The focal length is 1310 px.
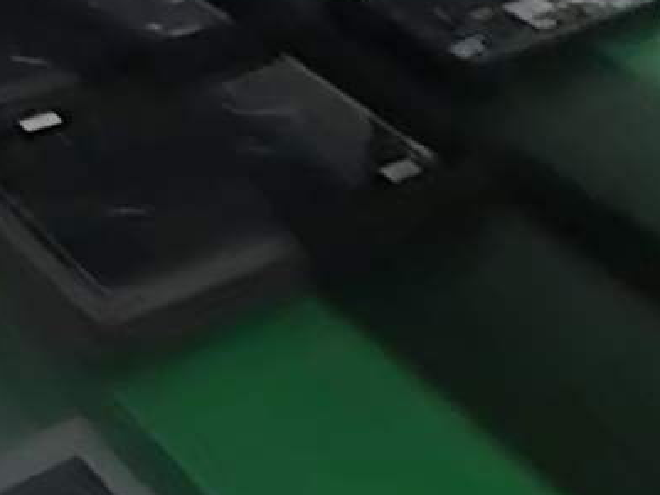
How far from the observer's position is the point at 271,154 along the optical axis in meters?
0.806

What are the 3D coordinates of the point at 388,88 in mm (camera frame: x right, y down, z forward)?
(40, -109, 898)

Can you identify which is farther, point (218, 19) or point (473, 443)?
point (218, 19)

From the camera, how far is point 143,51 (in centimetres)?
87.6

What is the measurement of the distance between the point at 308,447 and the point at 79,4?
0.443 meters

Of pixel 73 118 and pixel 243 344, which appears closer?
pixel 243 344

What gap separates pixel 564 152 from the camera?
925 mm

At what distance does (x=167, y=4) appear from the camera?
0.945 meters

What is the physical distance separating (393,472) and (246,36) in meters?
0.383

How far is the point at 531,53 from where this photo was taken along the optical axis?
937 millimetres

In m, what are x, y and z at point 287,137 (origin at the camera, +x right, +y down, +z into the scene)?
(-0.027, -0.069, 0.820)

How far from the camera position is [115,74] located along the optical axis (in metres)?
0.866

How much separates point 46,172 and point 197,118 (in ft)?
0.329

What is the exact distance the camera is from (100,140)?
31.42 inches

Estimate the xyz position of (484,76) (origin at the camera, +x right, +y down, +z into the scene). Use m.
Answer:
(0.108, -0.120, 0.923)

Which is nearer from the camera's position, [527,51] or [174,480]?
[174,480]

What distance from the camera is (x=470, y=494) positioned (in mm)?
597

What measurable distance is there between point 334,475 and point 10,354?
19.4 centimetres

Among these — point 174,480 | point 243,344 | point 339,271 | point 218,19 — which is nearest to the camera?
point 174,480

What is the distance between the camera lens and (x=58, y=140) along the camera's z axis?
2.581 feet

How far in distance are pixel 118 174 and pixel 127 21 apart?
0.160 metres

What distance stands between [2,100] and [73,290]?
143 mm

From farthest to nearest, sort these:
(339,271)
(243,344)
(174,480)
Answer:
(339,271) > (243,344) > (174,480)
